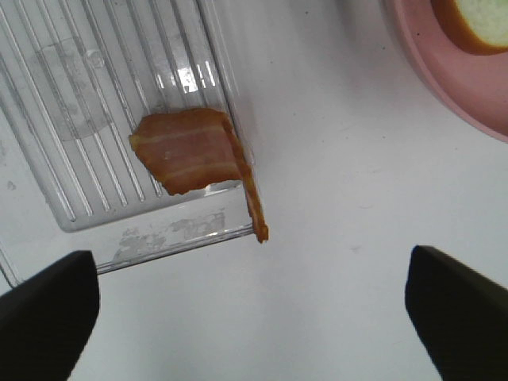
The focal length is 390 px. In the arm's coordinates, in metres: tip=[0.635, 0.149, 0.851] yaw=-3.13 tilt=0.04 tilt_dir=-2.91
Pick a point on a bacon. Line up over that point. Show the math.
Bacon: pixel (191, 150)
Going straight down, the gripper lands at: (241, 162)
Error right in the picture ≈ -0.029 m
Error up in the picture ≈ 0.005 m
Picture right, in the arm's axes = (cos(yaw), sin(yaw)) = (cos(-3.13), sin(-3.13)) = (-1.000, -0.012)
Picture up, in the arm's axes = (-sin(yaw), cos(yaw)) = (0.012, -1.000)
Move = error right · picture right + error up · picture up = -0.029 · (-1.000, -0.012) + 0.005 · (0.012, -1.000) = (0.029, -0.005) m
New position = tip + move = (0.635, 0.149) + (0.029, -0.005) = (0.664, 0.144) m
Distance to move = √(0.029² + (-0.005)²) = 0.029 m
Already lined up (within 0.02 m)? 0.029 ≥ 0.02, so no
